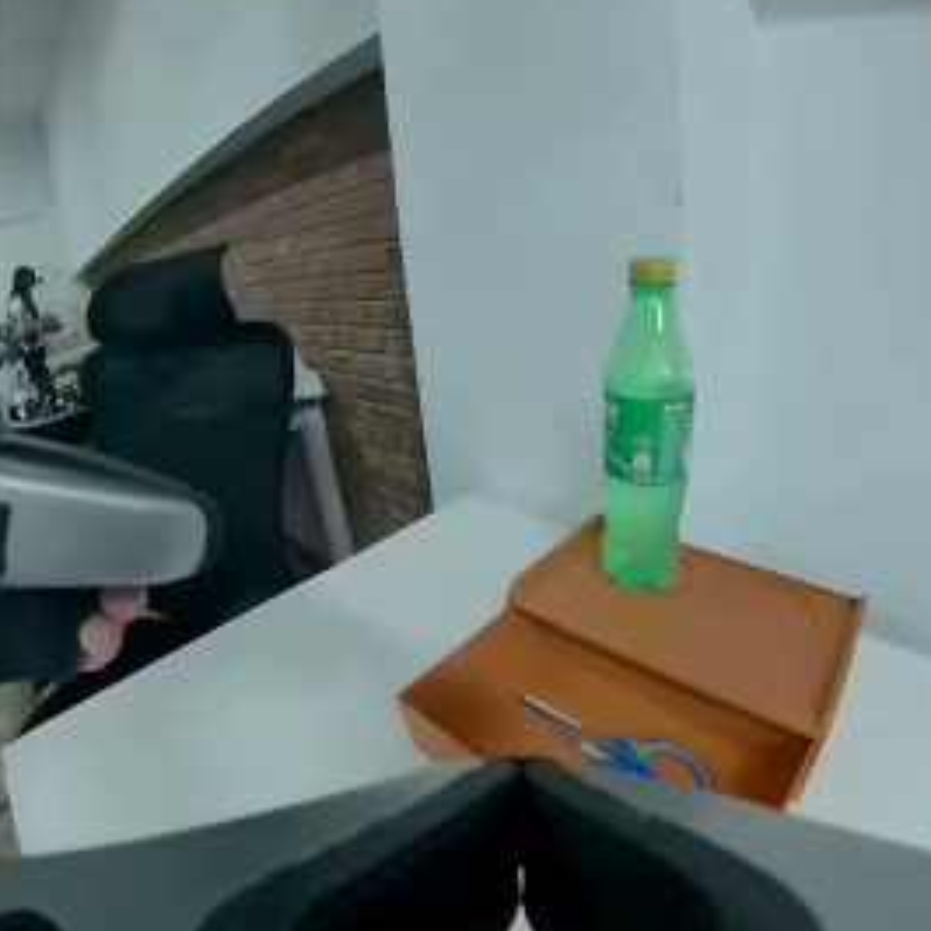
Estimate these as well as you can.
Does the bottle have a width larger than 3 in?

no

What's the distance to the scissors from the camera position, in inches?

Around 13.1 in.

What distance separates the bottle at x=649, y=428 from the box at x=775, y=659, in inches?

About 6.9 in.

